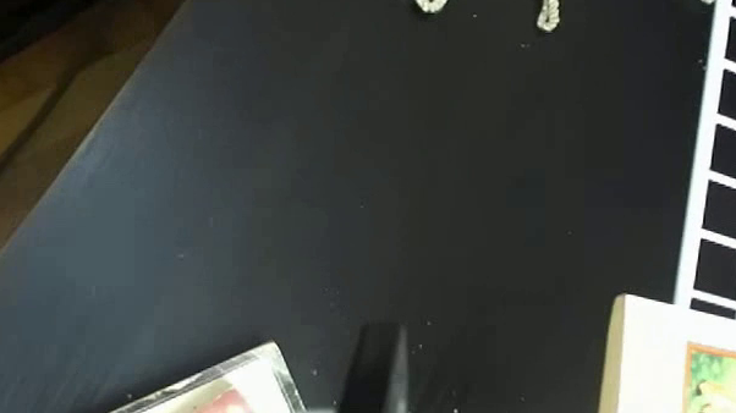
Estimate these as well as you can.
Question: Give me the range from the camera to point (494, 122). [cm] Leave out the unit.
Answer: 56.4

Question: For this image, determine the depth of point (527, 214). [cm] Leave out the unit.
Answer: 56.1

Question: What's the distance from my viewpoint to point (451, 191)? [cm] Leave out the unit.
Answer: 54.6

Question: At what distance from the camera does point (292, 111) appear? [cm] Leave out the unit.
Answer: 52.2

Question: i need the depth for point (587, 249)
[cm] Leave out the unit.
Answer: 57.1

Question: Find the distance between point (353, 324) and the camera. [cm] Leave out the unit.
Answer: 51.2

